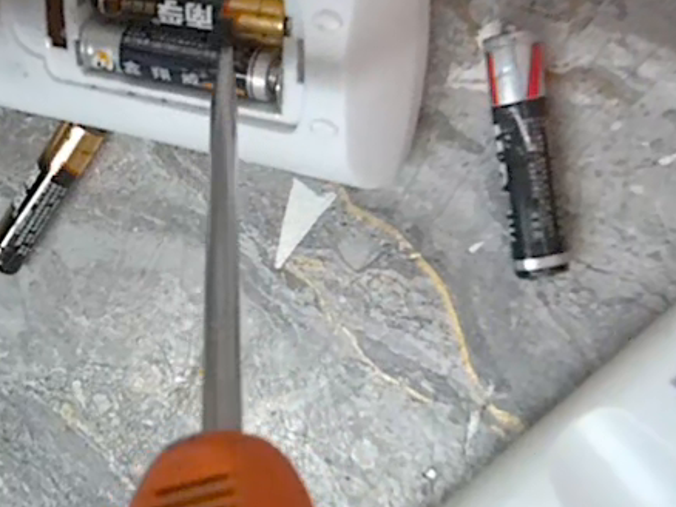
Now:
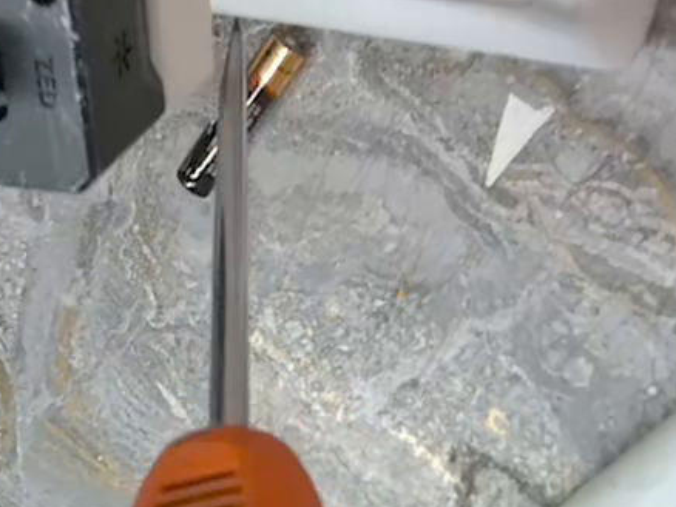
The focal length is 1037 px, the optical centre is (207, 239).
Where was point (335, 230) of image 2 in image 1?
[136, 306]
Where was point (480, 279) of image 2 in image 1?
[272, 360]
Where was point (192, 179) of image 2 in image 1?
out of view
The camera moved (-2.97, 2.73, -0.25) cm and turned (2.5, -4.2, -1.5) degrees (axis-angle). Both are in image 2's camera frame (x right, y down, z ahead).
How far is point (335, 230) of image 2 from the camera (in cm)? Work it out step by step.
In image 1: (136, 306)
Lens distortion: small
Without the rotation = (136, 306) rotated by (-2.5, 4.2, 1.5) degrees = (210, 351)
Shift in x = 210 - 335 = -125 px
Pixels from centre = 210 - 207 = 3 px
Depth = (focal length * move right - pixels from centre * move ahead) / shift = (1037 * (-2.97) - 3 * (-0.25)) / (-125) = (-3079.89 - (-0.75)) / (-125) = -3079.14 / (-125) = 24.6 cm
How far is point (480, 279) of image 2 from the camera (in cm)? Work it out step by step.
In image 1: (272, 360)
Lens distortion: small, but non-square pixels can throw off triangulation
Depth by eye ≈ 22.7 cm
